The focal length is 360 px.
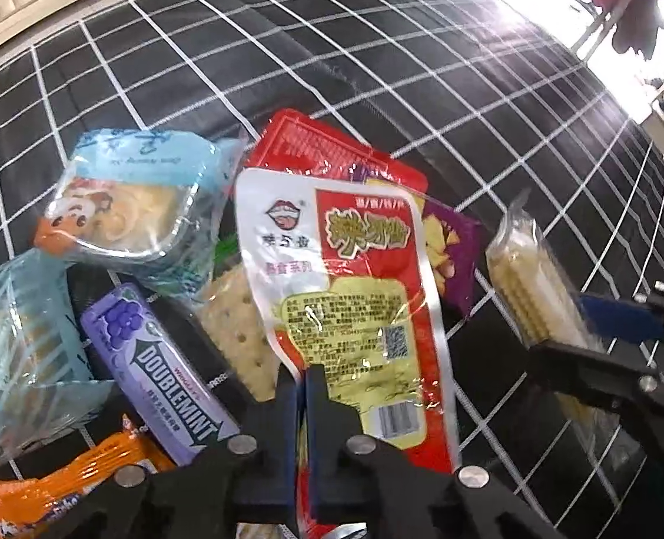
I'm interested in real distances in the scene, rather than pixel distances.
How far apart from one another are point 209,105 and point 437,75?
0.617 ft

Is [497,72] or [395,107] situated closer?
[395,107]

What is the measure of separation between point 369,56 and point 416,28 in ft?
0.312

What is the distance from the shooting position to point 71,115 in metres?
0.174

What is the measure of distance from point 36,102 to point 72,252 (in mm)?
161

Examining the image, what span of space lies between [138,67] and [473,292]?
264mm

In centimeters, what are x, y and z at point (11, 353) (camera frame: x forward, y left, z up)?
(10.0, 12.8, -3.4)

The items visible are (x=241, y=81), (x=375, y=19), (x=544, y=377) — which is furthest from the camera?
(x=375, y=19)

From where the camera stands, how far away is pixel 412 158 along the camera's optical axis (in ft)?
0.712

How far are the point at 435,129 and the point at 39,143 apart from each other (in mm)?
267

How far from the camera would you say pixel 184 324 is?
149 millimetres

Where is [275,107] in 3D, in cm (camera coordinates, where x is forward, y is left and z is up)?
(20.8, 3.3, 10.1)

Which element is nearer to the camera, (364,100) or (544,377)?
(544,377)

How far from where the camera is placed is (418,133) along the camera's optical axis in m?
0.228

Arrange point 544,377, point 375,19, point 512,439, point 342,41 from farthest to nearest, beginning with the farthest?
point 375,19
point 342,41
point 512,439
point 544,377

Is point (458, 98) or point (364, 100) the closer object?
point (364, 100)

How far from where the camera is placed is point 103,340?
0.130 m

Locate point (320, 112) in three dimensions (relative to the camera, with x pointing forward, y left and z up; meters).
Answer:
(0.215, 0.006, 0.100)

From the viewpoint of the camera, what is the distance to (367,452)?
7.4 centimetres

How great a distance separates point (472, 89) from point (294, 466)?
310 millimetres

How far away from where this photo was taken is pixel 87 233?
12.3 cm

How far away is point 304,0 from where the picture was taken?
0.894 feet

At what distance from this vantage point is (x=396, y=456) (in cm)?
7.3
